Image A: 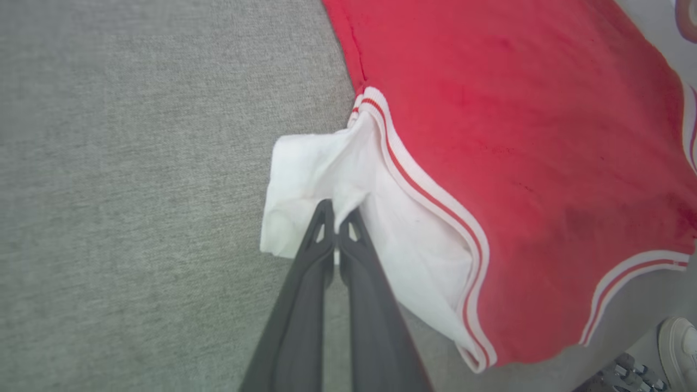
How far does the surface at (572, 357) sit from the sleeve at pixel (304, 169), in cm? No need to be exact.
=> 21
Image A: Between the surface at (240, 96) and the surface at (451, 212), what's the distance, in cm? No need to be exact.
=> 13
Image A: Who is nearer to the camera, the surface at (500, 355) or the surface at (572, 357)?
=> surface at (500, 355)
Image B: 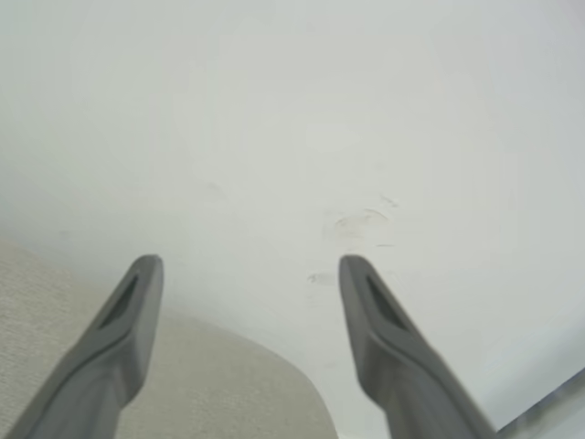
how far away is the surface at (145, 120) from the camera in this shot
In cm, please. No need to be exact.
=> 51
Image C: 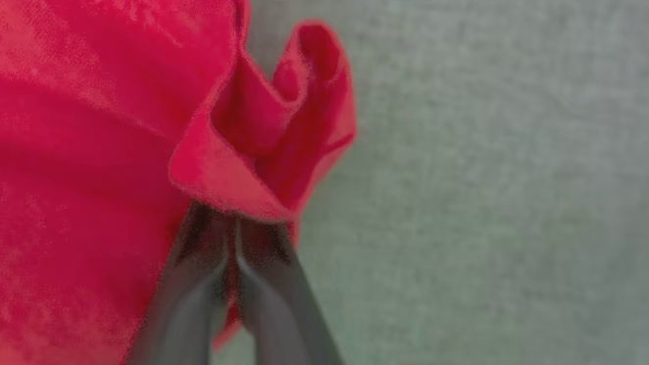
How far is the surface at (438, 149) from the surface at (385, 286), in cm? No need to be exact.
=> 3
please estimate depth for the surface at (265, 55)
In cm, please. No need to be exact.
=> 10
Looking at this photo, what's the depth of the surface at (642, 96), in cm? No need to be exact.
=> 12
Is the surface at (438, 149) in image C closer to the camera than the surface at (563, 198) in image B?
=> yes
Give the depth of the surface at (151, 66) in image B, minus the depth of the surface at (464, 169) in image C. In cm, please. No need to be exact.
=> 37
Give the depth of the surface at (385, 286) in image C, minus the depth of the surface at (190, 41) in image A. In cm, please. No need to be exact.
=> -3
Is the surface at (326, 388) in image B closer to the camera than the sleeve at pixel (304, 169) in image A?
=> no
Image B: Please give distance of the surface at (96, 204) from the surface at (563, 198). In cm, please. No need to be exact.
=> 62
